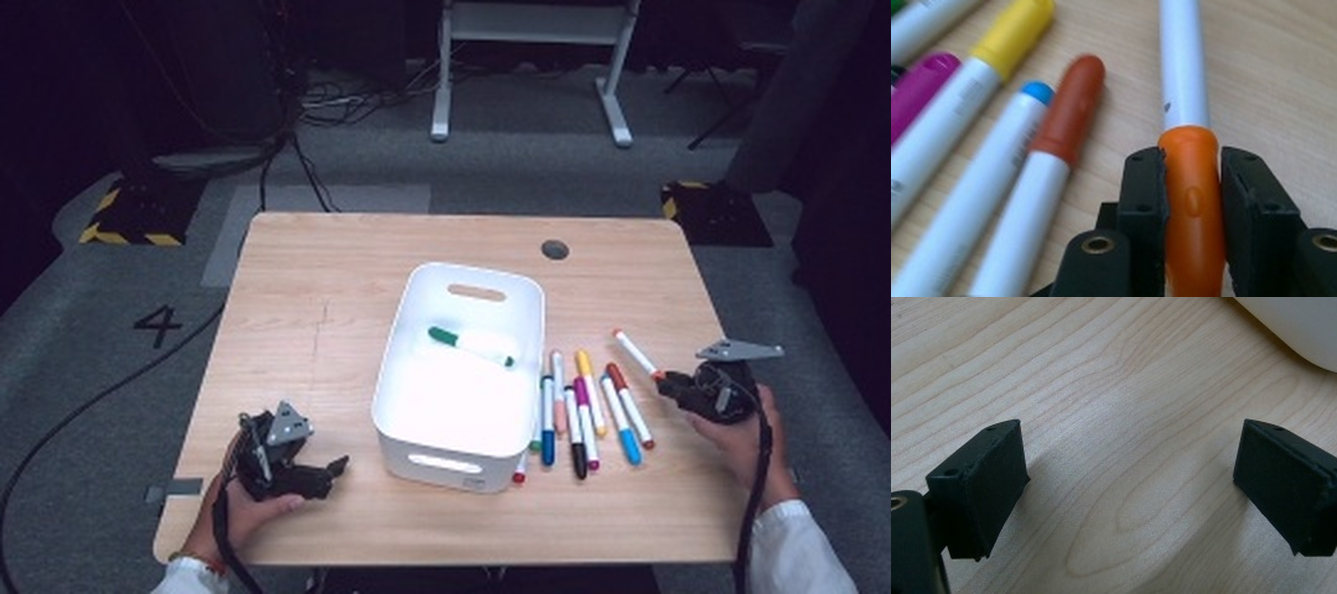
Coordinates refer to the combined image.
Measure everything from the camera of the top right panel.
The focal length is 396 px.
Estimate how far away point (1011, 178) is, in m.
0.137
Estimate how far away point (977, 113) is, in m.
0.159
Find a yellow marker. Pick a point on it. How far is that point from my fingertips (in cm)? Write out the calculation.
Where the fingertips would meet: at (1190, 175), depth ≈ 11.2 cm
Yellow marker: at (920, 134), depth ≈ 13.8 cm
Forward = object depth - fingertip depth = 13.8 - 11.2 = 2.6 cm
Right of the fingertips ≈ -9.3 cm
Down from the fingertips ≈ -1.3 cm
Straight-line distance = √(forward² + right² + down²) = √(2.6² + (-9.3)² + (-1.3)²) = 9.7 cm
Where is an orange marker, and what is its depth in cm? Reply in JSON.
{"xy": [1185, 80], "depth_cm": 11.8}
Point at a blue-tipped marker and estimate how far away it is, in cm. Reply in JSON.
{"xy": [971, 232], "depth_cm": 12.6}
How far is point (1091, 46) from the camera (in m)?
0.174
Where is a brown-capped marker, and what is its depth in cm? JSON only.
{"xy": [1047, 162], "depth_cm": 13.2}
